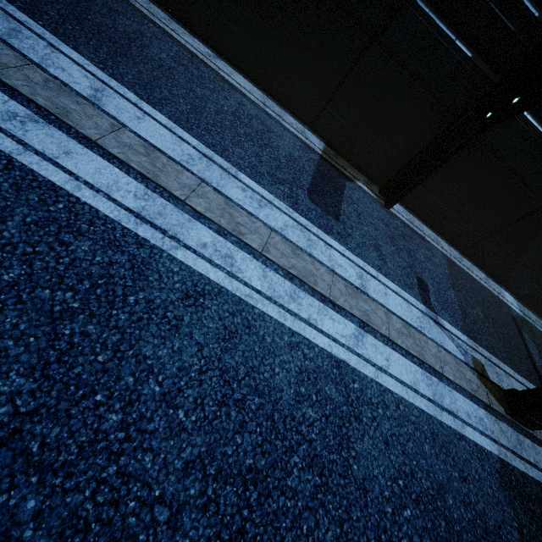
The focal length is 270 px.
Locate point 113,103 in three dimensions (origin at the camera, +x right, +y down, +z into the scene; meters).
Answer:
(-2.26, -2.40, 3.90)

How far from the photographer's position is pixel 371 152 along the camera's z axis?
727cm

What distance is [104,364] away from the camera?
2.25 meters

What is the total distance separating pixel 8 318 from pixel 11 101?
8.83 ft

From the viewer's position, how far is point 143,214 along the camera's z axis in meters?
3.19

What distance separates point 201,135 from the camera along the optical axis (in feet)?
15.1

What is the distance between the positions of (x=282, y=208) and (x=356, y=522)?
4148 mm

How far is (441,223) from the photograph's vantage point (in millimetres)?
8062

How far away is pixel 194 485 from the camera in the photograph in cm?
214

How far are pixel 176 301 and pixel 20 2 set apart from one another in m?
5.16

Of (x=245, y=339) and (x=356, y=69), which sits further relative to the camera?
(x=356, y=69)

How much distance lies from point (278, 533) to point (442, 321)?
16.3ft

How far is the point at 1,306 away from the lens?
2098mm

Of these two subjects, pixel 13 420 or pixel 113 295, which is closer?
pixel 13 420

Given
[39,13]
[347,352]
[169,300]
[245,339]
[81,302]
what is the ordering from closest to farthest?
[81,302] → [169,300] → [245,339] → [347,352] → [39,13]

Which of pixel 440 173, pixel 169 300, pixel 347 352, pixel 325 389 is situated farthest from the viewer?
pixel 440 173

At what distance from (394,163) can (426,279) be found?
325 cm

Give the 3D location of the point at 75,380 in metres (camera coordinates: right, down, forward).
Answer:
(-1.51, 0.85, 2.10)

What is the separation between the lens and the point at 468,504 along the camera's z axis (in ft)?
11.4

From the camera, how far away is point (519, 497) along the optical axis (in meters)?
4.05

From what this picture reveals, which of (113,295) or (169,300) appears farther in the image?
(169,300)

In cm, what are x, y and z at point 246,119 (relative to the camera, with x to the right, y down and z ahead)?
(-53, -318, 570)

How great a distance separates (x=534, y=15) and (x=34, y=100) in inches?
317
